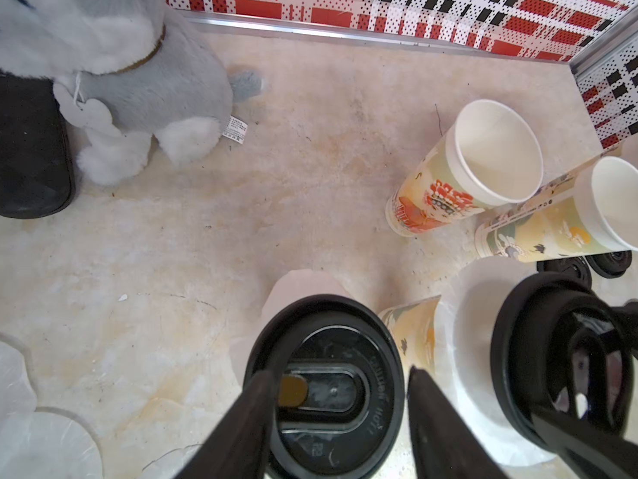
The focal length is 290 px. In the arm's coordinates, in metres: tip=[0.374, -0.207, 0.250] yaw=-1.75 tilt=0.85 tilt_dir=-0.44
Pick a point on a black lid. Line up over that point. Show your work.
Black lid: pixel (324, 341)
Spot straight below the gripper: (309, 368)
Gap right in the picture ≈ 0.008 m
Gap up in the picture ≈ 0.012 m
Picture right, in the arm's axes = (cos(yaw), sin(yaw)) = (cos(-1.75), sin(-1.75)) = (-0.178, -0.984)
Picture up, in the arm's axes = (-sin(yaw), cos(yaw)) = (0.984, -0.178)
Move = gap right * picture right + gap up * picture up = 0.008 * (-0.178, -0.984) + 0.012 * (0.984, -0.178) = (0.010, -0.010) m
New position = tip + move = (0.374, -0.207) + (0.010, -0.010) = (0.384, -0.217) m
Distance to move = sqrt(0.010^2 + (-0.010)^2) = 0.014 m
Lined up to begin with (within 0.02 m)? 0.014 < 0.02, so yes
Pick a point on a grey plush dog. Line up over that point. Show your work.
Grey plush dog: pixel (80, 24)
Spot straight below the gripper: (309, 368)
Gap right in the picture ≈ -0.145 m
Gap up in the picture ≈ 0.181 m
Picture right, in the arm's axes = (cos(yaw), sin(yaw)) = (cos(-1.75), sin(-1.75)) = (-0.178, -0.984)
Picture up, in the arm's axes = (-sin(yaw), cos(yaw)) = (0.984, -0.178)
Move = gap right * picture right + gap up * picture up = -0.145 * (-0.178, -0.984) + 0.181 * (0.984, -0.178) = (0.204, 0.110) m
New position = tip + move = (0.374, -0.207) + (0.204, 0.110) = (0.578, -0.097) m
Distance to move = sqrt(0.204^2 + 0.110^2) = 0.232 m
Lined up to begin with (within 0.02 m)? 0.232 >= 0.02, so no
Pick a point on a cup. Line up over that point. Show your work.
Cup: pixel (486, 141)
Spot straight below the gripper: (309, 368)
Gap right in the picture ≈ 0.180 m
Gap up in the picture ≈ 0.181 m
Picture right, in the arm's axes = (cos(yaw), sin(yaw)) = (cos(-1.75), sin(-1.75)) = (-0.178, -0.984)
Picture up, in the arm's axes = (-sin(yaw), cos(yaw)) = (0.984, -0.178)
Move = gap right * picture right + gap up * picture up = 0.180 * (-0.178, -0.984) + 0.181 * (0.984, -0.178) = (0.146, -0.209) m
New position = tip + move = (0.374, -0.207) + (0.146, -0.209) = (0.520, -0.416) m
Distance to move = sqrt(0.146^2 + (-0.209)^2) = 0.255 m
Lined up to begin with (within 0.02 m)? 0.255 >= 0.02, so no
